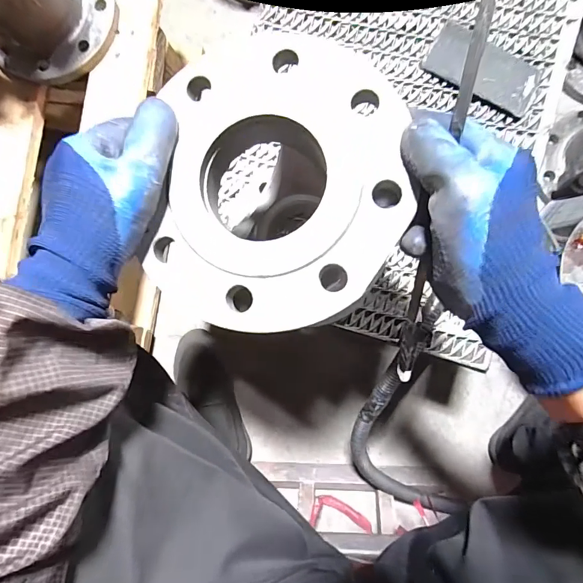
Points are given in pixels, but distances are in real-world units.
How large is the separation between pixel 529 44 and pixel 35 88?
25.72 inches

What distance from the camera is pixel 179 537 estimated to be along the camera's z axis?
29.1 cm

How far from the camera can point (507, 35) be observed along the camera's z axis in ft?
1.535

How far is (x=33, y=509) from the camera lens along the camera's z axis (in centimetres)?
20.5

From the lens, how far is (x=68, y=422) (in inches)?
8.94

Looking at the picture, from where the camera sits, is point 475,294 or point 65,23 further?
point 65,23

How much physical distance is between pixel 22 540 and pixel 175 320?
0.494 meters

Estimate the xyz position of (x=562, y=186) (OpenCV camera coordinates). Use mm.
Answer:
(402, -155, 572)

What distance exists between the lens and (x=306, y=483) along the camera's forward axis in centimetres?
61.9

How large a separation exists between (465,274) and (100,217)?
0.204m

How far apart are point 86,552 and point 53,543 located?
6.1 centimetres

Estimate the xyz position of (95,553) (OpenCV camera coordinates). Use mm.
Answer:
(-133, 178, 262)

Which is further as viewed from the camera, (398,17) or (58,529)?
(398,17)

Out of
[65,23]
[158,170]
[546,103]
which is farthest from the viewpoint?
[65,23]

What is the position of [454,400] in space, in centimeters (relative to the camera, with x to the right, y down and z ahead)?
(27.4, 18.3, 64.8)

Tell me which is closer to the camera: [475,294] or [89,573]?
[475,294]

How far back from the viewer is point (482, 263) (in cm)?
18.8

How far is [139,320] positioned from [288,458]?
1.142 feet

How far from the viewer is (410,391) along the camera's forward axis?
2.148 feet

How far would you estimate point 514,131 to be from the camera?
458mm

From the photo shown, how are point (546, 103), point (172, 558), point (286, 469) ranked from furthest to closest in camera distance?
point (286, 469) → point (546, 103) → point (172, 558)

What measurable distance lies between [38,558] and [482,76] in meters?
0.595

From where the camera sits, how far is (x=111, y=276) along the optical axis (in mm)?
237
